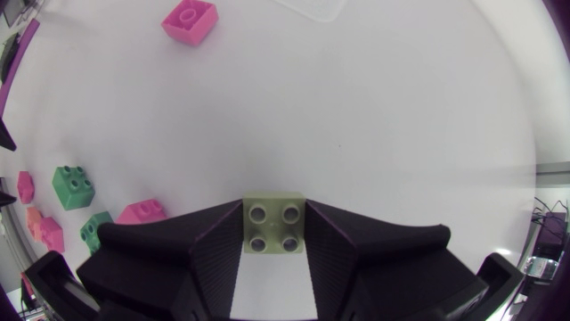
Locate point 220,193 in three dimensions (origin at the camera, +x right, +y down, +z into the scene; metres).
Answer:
(-0.037, 0.028, 0.126)

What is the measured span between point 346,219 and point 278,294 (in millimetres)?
103

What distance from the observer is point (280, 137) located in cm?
13.2

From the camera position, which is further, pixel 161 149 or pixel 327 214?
pixel 161 149

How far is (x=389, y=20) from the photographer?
0.150 m

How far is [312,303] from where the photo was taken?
0.404 feet

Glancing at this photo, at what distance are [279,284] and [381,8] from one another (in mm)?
267

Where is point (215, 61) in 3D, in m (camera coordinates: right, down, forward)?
(-0.044, -0.064, 0.133)

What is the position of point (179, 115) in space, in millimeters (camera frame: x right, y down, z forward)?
(-68, -24, 128)

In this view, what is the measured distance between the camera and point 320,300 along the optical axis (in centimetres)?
6.5

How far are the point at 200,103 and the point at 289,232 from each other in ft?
0.326

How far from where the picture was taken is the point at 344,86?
13.8cm

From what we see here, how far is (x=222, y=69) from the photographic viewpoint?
133 mm

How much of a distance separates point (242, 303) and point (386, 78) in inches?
8.28

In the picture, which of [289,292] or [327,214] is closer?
[327,214]

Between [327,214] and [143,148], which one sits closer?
[327,214]

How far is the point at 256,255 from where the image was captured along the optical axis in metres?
0.124

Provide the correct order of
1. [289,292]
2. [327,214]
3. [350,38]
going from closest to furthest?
1. [327,214]
2. [289,292]
3. [350,38]

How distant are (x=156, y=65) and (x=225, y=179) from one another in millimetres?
106

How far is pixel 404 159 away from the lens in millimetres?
137

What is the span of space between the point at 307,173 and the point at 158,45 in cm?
15.7

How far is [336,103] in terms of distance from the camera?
0.137 metres

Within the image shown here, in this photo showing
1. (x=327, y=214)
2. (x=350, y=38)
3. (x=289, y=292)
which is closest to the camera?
(x=327, y=214)
